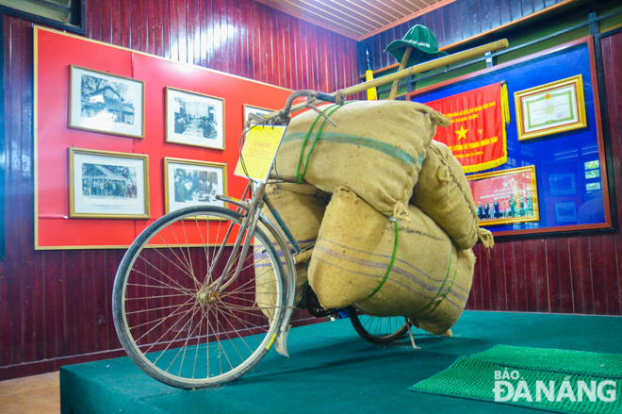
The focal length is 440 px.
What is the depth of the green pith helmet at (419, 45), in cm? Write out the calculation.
Edges: (396, 61), (433, 33)
Real size ≈ 23.3 cm
Size in pixels = √((433 - 396)² + (61 - 33)²) = 46 px
Distance = focal length · real size / size in pixels = 440 · 23.3 / 46 = 222.9 cm
